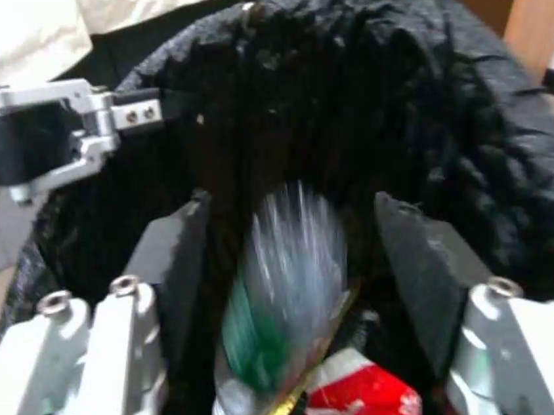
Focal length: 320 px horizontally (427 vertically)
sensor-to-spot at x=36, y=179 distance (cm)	15.9
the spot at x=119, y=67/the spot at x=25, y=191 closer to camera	spot at x=25, y=191
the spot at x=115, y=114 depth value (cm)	18.9
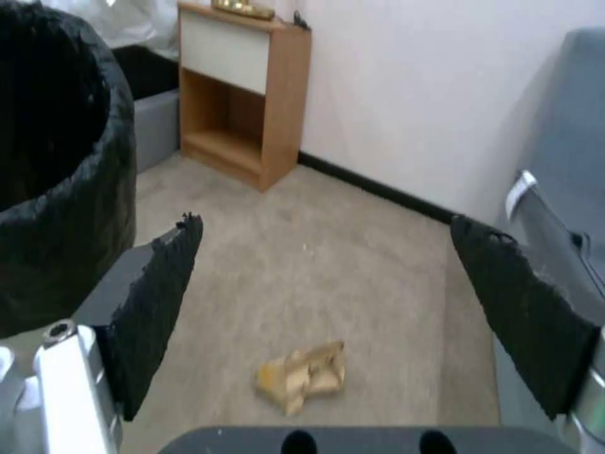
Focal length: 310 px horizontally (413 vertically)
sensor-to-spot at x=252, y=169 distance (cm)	116.3
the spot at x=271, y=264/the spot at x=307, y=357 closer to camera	spot at x=307, y=357
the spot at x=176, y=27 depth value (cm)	118.5
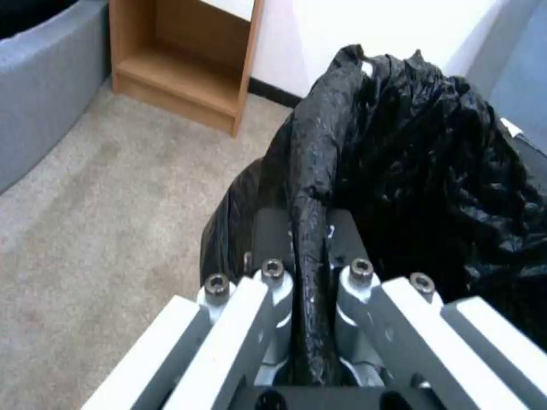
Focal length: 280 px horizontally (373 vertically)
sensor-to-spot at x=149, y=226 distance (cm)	59.5
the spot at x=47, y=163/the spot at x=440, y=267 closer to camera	spot at x=440, y=267
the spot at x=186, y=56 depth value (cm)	102.5
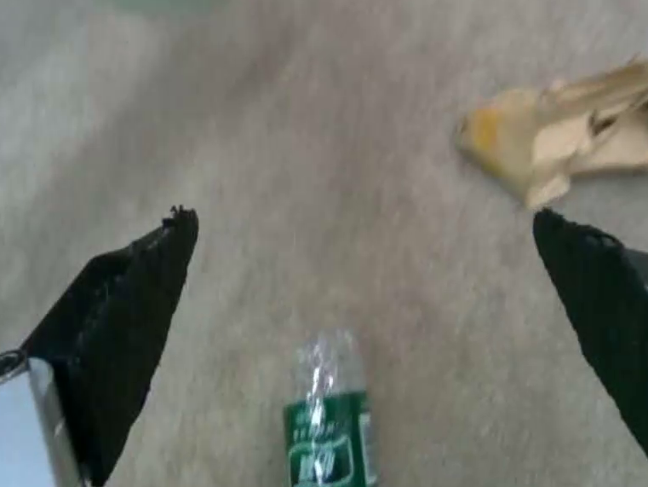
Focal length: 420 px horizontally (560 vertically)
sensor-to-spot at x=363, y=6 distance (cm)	46.5
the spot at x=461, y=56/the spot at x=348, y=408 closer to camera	spot at x=348, y=408
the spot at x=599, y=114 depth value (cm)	34.7
